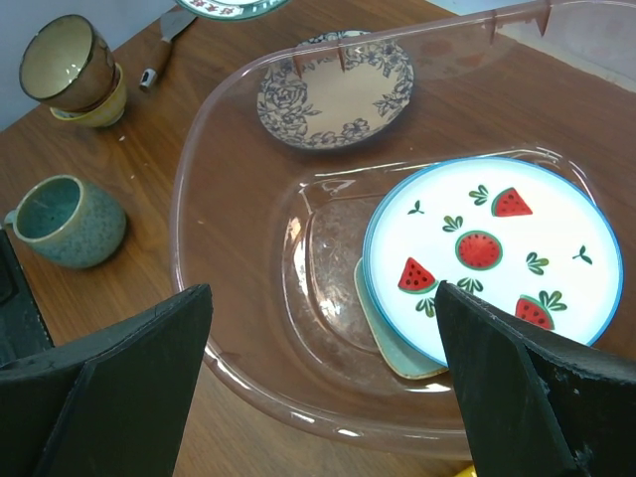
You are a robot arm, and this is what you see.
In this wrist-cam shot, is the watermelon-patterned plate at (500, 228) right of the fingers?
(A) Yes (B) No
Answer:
A
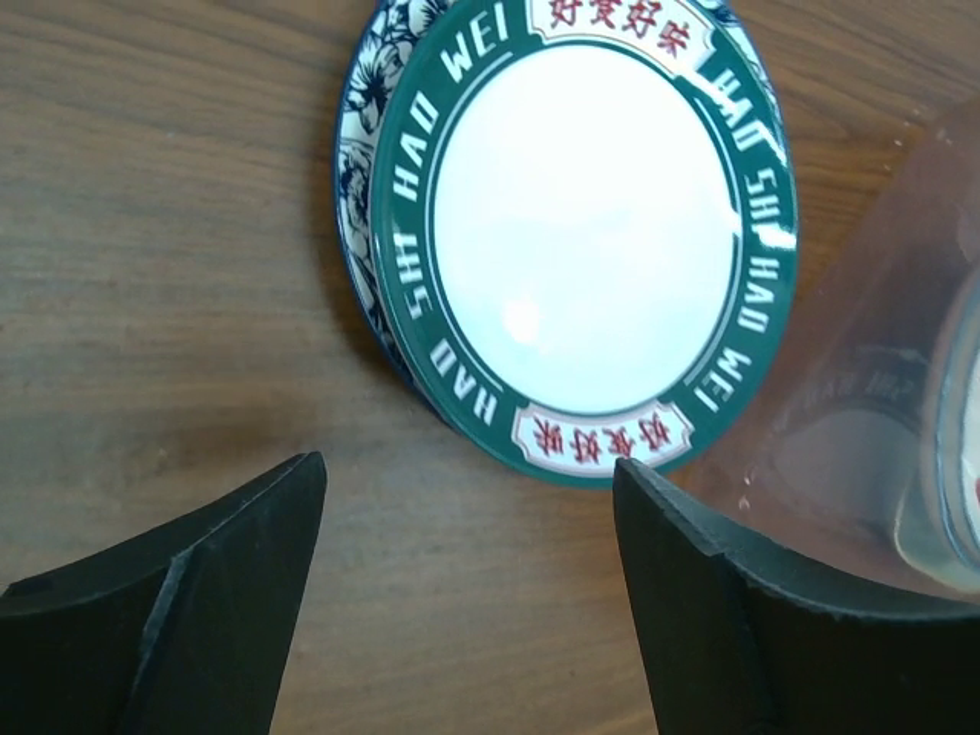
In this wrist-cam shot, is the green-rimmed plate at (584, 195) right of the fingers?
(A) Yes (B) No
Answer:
A
